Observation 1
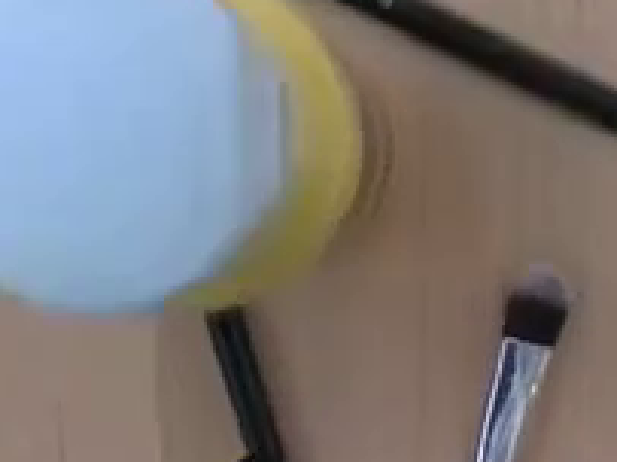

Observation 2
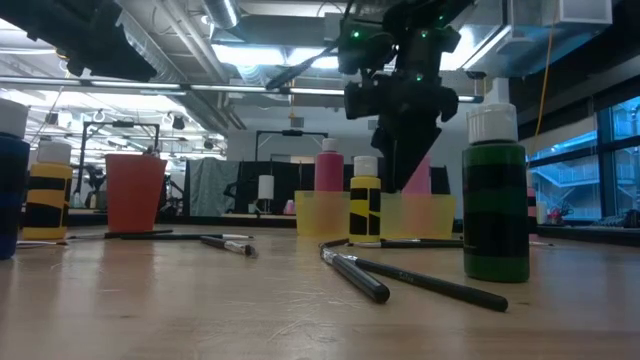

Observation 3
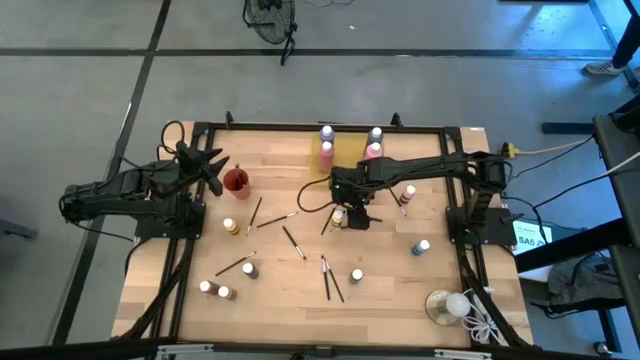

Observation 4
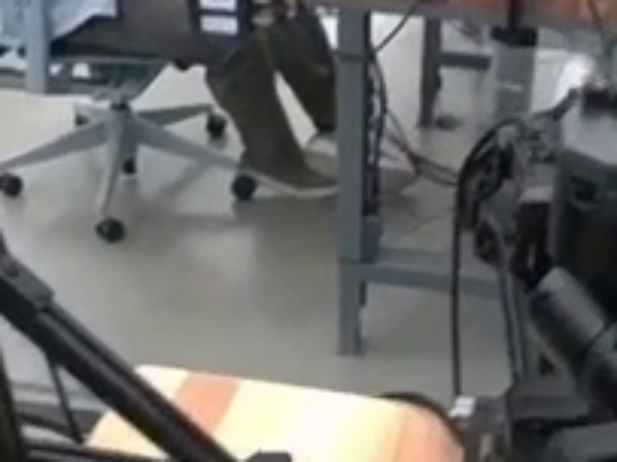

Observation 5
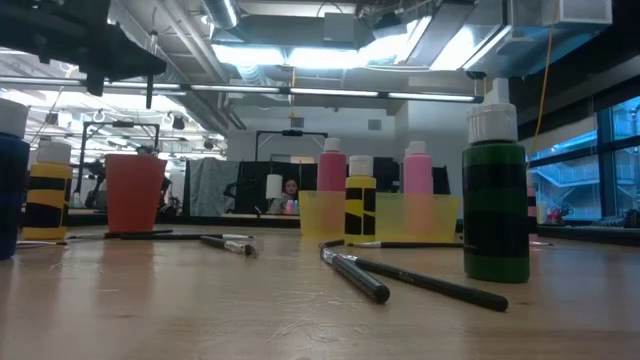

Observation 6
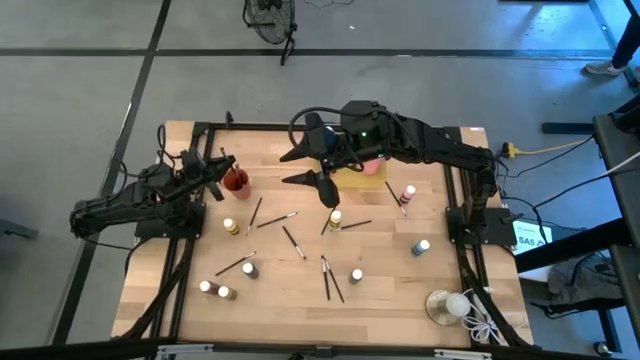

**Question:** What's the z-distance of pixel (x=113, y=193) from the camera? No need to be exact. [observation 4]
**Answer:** 266 cm, roughly.

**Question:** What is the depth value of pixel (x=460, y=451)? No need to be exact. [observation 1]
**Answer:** That's 17 cm.

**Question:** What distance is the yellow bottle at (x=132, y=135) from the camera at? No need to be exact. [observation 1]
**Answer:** The depth is 7 cm.

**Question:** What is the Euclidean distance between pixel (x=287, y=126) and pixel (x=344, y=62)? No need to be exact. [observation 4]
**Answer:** Close to 79 cm.

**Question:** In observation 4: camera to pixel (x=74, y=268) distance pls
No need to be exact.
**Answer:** I'd say 245 cm.

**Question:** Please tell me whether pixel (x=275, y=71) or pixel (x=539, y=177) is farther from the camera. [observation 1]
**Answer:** It would be pixel (x=539, y=177).

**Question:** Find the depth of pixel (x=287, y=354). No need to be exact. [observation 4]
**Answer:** That's 214 cm.

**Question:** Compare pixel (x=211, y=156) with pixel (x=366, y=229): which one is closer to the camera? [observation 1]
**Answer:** Should be pixel (x=211, y=156).

